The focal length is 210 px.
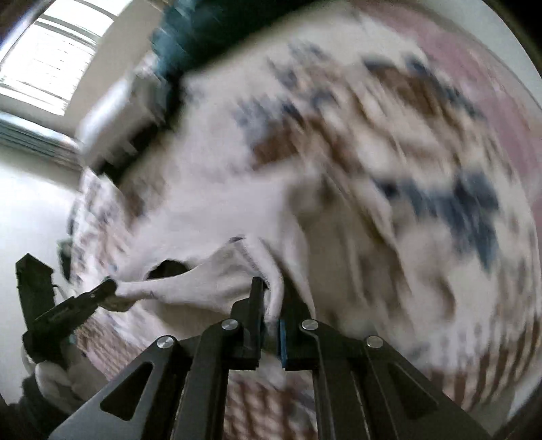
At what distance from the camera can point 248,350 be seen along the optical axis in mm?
69

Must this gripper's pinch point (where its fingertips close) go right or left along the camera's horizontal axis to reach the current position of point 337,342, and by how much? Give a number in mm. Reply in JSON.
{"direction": "right", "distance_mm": 25}

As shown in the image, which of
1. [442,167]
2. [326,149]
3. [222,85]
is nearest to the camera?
[442,167]

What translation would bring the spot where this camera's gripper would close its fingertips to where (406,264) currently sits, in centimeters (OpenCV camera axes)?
(13.3, -0.2, 4.1)

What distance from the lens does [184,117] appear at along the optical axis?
390 mm

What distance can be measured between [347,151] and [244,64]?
32.7 centimetres

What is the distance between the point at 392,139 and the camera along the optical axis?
198 millimetres

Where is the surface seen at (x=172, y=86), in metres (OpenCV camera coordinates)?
(-0.275, -0.399, 0.434)

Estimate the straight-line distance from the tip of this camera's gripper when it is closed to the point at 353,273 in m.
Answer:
0.101

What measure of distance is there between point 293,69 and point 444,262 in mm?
363

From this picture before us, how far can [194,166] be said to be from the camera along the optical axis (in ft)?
1.106

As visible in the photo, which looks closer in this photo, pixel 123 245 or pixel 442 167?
pixel 442 167

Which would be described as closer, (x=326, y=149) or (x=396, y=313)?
(x=396, y=313)

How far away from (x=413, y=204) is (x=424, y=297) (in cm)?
9.5

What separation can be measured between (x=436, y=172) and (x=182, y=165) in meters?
0.401

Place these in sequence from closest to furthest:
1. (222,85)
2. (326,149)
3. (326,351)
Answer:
(326,351)
(326,149)
(222,85)

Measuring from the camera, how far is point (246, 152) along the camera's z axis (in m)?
0.290

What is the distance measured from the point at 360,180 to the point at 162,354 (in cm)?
22.8

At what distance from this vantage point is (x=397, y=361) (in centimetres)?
5.4

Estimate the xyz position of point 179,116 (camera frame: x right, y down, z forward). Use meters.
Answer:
(-0.214, -0.263, 0.403)

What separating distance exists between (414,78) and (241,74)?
1.062 feet

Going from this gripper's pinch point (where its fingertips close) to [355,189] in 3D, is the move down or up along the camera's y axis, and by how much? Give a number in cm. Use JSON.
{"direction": "up", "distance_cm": 7.9}

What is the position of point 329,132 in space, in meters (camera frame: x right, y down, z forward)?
(0.075, -0.121, 0.236)

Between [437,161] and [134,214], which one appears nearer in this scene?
[437,161]

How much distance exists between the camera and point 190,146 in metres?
0.356

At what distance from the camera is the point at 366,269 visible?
0.613 feet

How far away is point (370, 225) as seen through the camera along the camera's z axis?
19.6 centimetres
